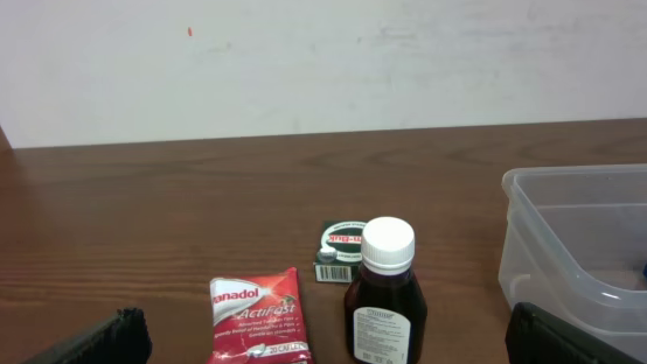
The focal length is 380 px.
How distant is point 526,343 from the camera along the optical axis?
0.284 feet

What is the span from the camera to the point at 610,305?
0.604 ft

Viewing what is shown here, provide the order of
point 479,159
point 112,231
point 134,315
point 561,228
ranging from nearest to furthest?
point 134,315
point 561,228
point 112,231
point 479,159

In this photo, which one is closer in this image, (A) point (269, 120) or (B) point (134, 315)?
(B) point (134, 315)

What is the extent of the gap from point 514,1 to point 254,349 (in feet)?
1.791

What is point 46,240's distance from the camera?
41.0cm

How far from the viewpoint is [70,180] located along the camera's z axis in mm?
531

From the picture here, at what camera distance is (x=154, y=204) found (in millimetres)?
463

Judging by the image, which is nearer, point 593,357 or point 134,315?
point 593,357

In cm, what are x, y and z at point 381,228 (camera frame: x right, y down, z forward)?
(3.3, 2.7, 21.8)

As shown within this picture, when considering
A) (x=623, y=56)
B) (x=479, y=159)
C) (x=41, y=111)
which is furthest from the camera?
(x=41, y=111)

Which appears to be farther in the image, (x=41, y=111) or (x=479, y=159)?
(x=41, y=111)

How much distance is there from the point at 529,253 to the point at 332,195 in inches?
9.58

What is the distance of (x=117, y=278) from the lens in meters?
0.352

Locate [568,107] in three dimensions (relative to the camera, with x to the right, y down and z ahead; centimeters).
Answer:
(38.1, -11.6, 59.5)

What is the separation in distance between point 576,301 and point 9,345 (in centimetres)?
39.6

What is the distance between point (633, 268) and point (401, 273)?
24.9 cm

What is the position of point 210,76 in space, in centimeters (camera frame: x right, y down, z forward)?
(-17.2, -16.1, 57.7)

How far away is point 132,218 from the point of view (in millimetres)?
440

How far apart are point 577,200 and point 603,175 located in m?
0.025

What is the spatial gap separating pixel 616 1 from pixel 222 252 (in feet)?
1.990

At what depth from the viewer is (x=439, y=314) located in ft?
0.977

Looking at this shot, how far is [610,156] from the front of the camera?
1.650 feet
